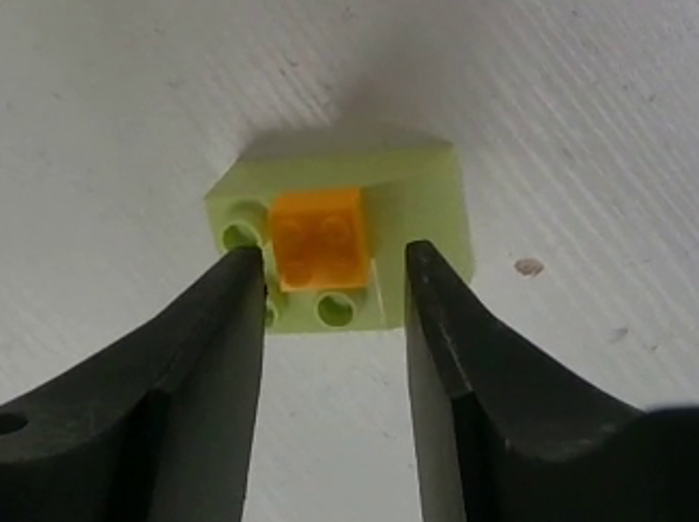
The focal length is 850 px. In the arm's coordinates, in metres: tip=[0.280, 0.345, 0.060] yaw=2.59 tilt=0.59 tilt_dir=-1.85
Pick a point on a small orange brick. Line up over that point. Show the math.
Small orange brick: pixel (319, 230)
Where the gripper would land: (336, 256)
Gap right in the image ≈ -0.003 m
Gap up in the image ≈ 0.005 m
Image right, in the arm's axes = (cos(yaw), sin(yaw)) = (cos(2.59), sin(2.59)) = (-0.852, 0.524)
Image up, in the arm's axes = (-sin(yaw), cos(yaw)) = (-0.524, -0.852)
Move = gap right · image right + gap up · image up = -0.003 · (-0.852, 0.524) + 0.005 · (-0.524, -0.852) = (0.000, -0.006) m
Goal = tip + move = (0.280, 0.345) + (0.000, -0.006) = (0.280, 0.339) m
Distance to move = √(0.000² + (-0.006)²) = 0.006 m
Lined up before the move (within 0.02 m)? 0.006 < 0.02, so yes
